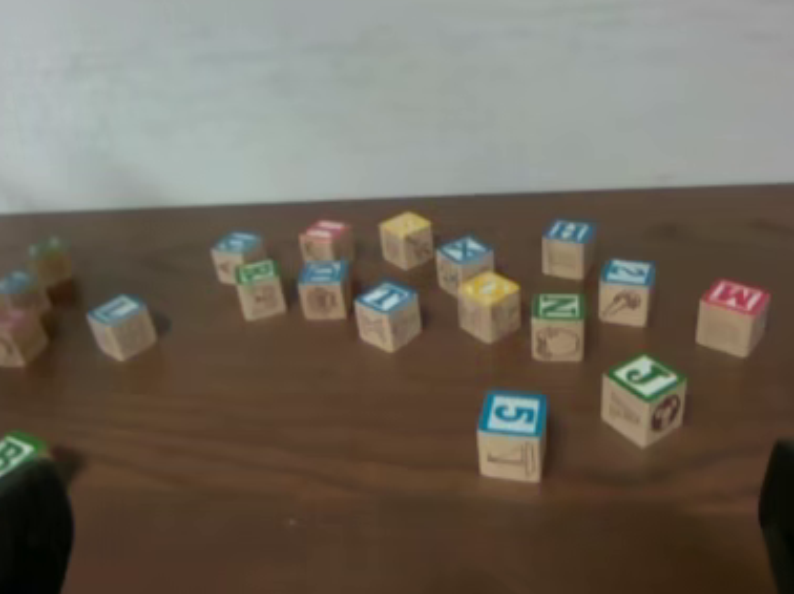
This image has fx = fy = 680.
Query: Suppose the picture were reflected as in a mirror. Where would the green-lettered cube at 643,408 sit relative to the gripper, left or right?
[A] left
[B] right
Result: A
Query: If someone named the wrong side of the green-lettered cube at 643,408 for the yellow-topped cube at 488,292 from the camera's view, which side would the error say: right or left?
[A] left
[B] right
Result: B
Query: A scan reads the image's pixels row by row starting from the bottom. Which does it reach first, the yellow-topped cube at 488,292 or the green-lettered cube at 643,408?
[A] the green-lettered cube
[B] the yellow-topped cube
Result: A
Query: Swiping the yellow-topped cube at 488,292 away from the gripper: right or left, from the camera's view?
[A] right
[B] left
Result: A
